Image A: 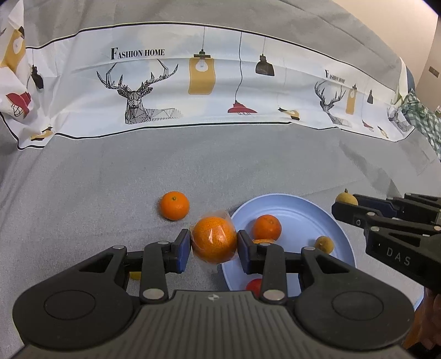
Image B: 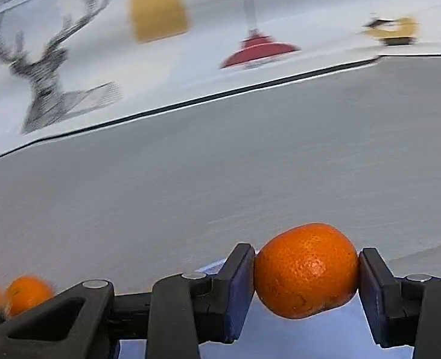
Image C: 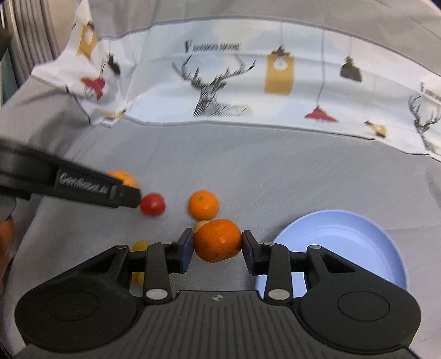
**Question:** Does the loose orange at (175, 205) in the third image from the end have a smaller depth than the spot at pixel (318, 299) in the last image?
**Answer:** No

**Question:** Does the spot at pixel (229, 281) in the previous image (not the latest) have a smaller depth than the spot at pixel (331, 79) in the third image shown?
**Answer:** Yes

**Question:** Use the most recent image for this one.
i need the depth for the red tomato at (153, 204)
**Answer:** Roughly 25.2 centimeters

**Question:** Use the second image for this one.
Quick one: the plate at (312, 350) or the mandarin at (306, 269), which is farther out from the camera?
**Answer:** The plate

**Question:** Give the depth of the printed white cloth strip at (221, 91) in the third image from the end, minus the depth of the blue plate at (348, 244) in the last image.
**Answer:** 26.0 centimeters

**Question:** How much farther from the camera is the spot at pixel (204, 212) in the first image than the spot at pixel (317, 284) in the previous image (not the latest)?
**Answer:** 16.2 centimeters

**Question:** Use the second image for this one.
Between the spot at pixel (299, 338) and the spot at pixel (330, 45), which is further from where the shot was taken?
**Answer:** The spot at pixel (330, 45)

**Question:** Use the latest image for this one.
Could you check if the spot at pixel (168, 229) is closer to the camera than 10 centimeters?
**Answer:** No

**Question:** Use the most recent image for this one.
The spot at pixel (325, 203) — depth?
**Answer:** Roughly 26.8 centimeters

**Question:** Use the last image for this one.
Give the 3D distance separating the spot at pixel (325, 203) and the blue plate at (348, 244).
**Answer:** Roughly 7.1 centimeters

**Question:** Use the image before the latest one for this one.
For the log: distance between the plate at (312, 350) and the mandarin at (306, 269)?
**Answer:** Roughly 14.2 centimeters

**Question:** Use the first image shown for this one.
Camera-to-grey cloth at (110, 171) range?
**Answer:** Roughly 29.2 centimeters

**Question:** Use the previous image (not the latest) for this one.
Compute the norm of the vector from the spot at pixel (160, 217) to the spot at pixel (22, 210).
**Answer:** Roughly 14.2 centimeters

